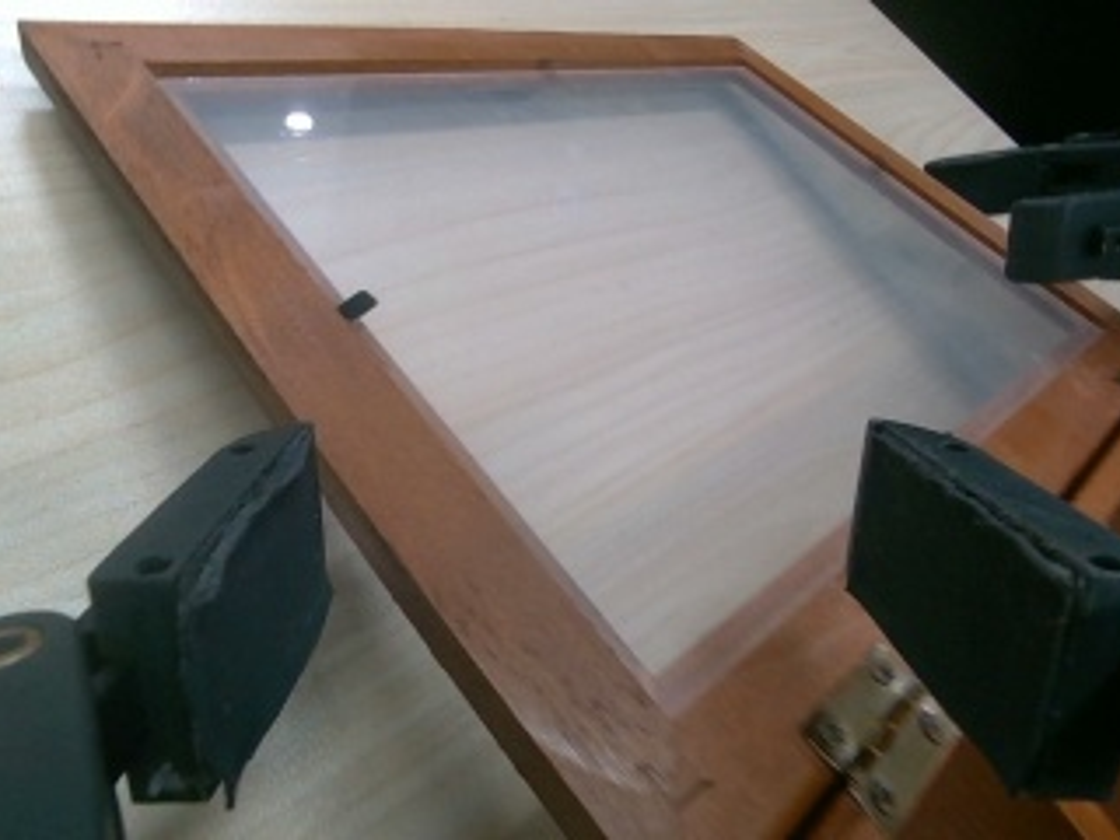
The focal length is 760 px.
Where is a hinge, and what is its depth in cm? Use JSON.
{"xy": [883, 733], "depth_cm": 10.3}
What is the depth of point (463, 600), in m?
0.085
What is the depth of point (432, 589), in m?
0.085
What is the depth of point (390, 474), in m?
0.094
